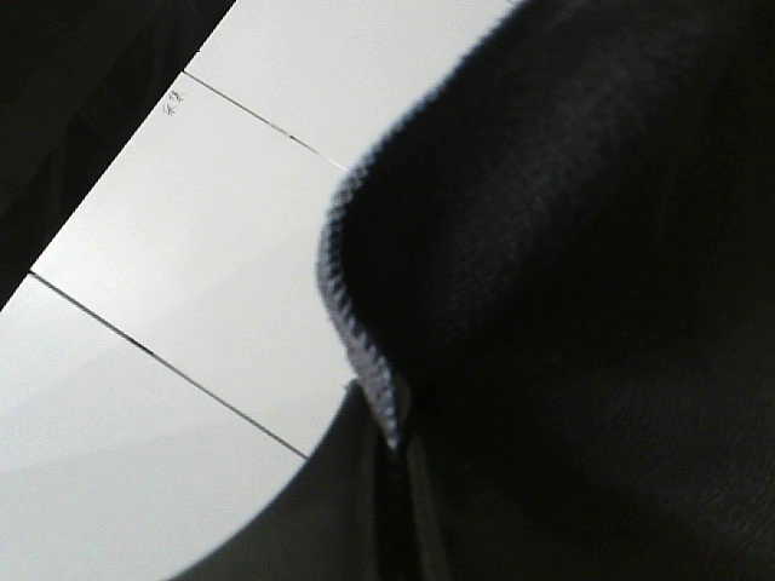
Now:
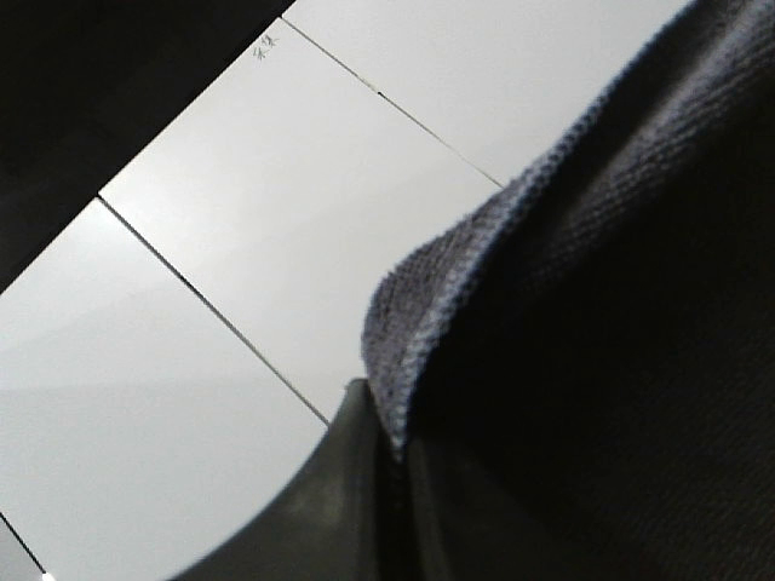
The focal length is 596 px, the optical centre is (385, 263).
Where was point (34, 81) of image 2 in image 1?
out of view
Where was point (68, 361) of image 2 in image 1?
[32, 438]
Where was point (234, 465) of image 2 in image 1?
[215, 505]
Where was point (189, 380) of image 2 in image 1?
[157, 435]
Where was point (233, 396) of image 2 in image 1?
[202, 442]
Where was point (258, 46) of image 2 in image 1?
[166, 102]
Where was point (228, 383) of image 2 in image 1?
[195, 431]
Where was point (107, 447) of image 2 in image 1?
[88, 513]
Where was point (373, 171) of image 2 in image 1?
[299, 211]
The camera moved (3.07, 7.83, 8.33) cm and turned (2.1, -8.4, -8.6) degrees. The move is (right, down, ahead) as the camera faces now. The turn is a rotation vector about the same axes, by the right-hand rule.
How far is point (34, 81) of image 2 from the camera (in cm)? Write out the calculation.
Same point in image 1: out of view, so can't triangulate
Depth by eye ~ 264.8 cm
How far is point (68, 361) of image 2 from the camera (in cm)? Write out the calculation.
Same point in image 1: (32, 438)
Lens distortion: small
Corrected for the turn = (32, 438) rotated by (-2.1, 8.4, 8.6) degrees = (117, 403)
Shift in x = 117 - 68 = 49 px
Pixels from centre = 117 - 385 = -268 px
Depth = (focal length * move right - pixels from centre * move ahead) / shift = (596 * 3.07 - (-268) * 8.33) / 49 = (1829.72 - (-2232.44)) / 49 = 4062.16 / 49 = 82.9 cm
